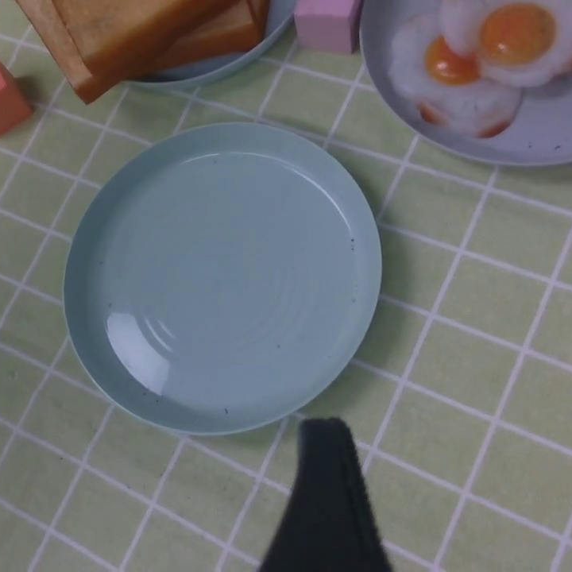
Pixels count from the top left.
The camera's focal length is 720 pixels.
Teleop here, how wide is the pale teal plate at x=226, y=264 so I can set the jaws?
0.185 metres

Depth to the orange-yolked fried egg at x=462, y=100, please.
0.411 metres

